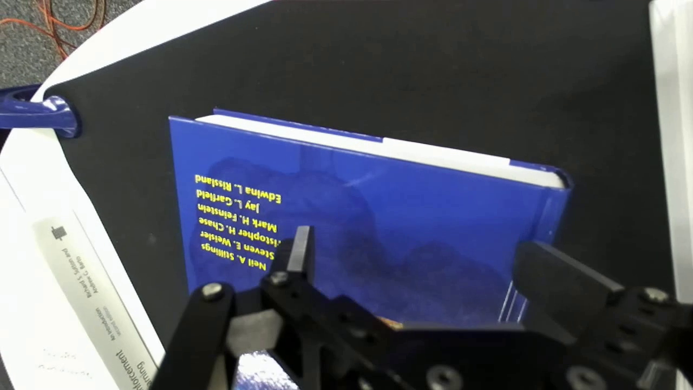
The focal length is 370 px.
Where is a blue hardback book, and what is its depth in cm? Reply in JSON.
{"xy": [379, 201], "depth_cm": 16.3}
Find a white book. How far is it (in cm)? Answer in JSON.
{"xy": [74, 301], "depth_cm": 31.4}
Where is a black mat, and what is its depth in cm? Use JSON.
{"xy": [432, 71], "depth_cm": 16.8}
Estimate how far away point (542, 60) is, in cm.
15.2
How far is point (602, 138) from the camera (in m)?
0.154
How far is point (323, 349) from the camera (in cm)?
9.1
